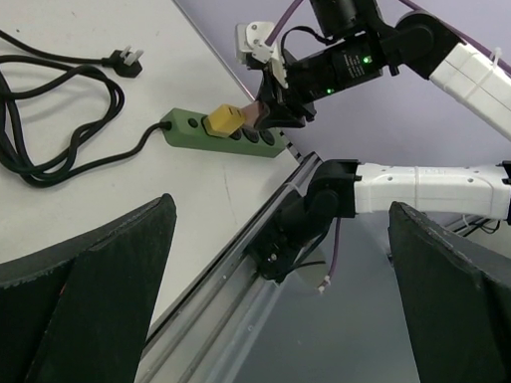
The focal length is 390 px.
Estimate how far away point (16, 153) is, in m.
0.334
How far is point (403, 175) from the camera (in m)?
0.500
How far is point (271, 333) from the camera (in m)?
0.476
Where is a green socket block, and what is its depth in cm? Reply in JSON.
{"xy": [188, 133], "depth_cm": 52.5}
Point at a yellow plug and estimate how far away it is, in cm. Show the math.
Location: (225, 119)
Edges: (208, 132), (240, 109)
Size in pixels = √((240 − 208)² + (132 − 109)²) = 39 px
Real size ≈ 5.5 cm
Depth = focal length × real size ÷ size in pixels = 390 × 5.5 ÷ 39 = 55.0 cm
